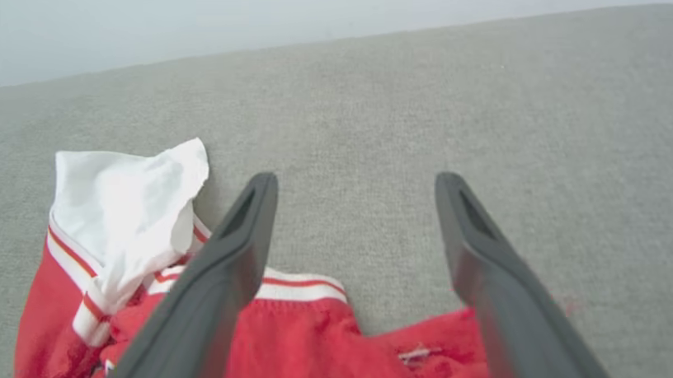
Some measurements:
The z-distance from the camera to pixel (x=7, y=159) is 14.6 in.
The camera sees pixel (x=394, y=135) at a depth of 11.3 in.
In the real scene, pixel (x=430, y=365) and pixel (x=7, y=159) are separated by 16.1 in, point to point.
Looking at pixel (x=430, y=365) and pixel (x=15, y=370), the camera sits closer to pixel (x=430, y=365).
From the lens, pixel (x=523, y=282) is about 2.9 in away.
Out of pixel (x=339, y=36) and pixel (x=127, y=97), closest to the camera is pixel (x=127, y=97).
